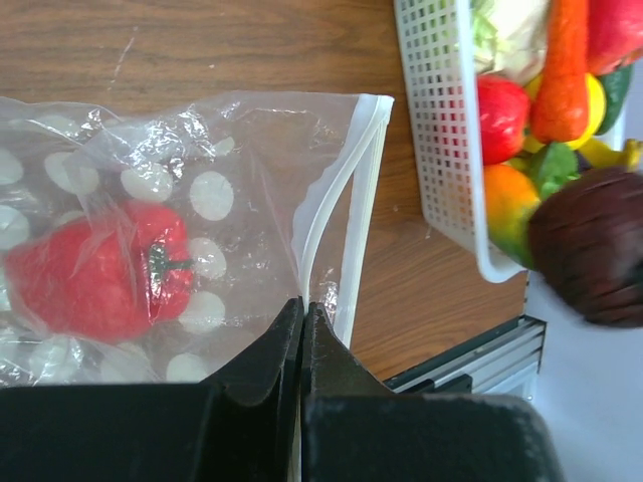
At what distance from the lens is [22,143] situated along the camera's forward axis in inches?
9.11

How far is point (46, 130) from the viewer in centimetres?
23.6

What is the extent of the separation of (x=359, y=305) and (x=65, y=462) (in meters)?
0.393

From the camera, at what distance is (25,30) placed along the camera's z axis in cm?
22.2

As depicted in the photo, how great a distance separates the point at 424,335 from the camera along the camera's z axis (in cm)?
48.9

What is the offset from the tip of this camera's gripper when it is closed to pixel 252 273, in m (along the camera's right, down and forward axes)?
(-0.047, -0.003, 0.140)

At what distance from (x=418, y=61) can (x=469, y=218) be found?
0.147m

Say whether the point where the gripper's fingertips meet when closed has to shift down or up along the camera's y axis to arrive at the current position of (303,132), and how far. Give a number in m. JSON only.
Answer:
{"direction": "up", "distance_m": 0.109}

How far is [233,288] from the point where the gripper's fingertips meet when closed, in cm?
15.2

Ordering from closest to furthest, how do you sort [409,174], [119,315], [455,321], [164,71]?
[119,315]
[164,71]
[409,174]
[455,321]

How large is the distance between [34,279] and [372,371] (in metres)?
0.338

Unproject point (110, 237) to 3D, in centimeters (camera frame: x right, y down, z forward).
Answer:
(-13.5, -0.4, 24.0)

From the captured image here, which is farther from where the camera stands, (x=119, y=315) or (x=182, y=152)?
(x=182, y=152)

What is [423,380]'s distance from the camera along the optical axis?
509 millimetres

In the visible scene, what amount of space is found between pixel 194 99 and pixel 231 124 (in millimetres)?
30

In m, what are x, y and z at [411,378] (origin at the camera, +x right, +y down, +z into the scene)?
(0.106, 0.169, 0.495)

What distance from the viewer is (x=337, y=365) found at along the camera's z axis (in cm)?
8.6

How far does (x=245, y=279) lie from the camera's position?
288mm

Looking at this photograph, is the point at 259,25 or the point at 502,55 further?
the point at 502,55

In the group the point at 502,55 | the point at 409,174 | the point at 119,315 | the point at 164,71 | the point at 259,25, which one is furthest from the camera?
the point at 409,174

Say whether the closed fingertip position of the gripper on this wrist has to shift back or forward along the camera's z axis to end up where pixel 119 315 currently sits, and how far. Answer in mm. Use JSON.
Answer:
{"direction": "forward", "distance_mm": 88}

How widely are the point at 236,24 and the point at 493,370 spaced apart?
57.1cm

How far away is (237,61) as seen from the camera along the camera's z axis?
0.956ft

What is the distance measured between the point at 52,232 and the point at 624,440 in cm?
76.9

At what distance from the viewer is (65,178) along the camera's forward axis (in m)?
0.244

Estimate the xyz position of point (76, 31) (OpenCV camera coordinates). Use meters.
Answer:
(-0.152, -0.129, 0.235)

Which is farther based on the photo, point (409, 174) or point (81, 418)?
point (409, 174)
